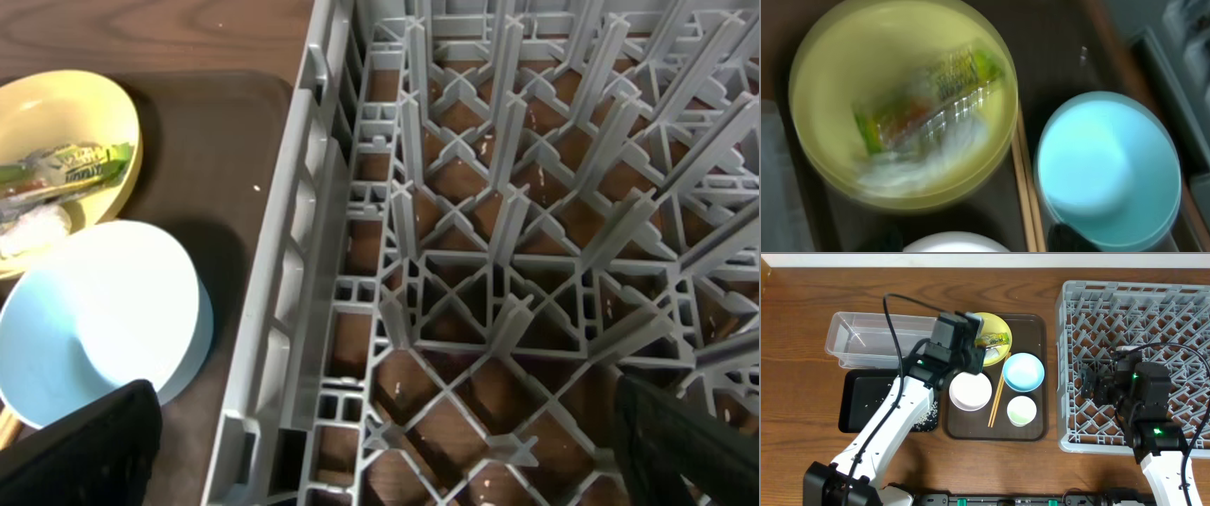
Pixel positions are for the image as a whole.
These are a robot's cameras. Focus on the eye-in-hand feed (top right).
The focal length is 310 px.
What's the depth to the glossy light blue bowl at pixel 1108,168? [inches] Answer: ~11 in.
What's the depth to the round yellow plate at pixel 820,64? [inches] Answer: ~10 in.
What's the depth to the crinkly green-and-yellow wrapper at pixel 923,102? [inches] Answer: ~10 in.
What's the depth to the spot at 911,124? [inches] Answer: ~10 in.
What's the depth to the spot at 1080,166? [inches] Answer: ~11 in.
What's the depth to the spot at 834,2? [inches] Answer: ~11 in.
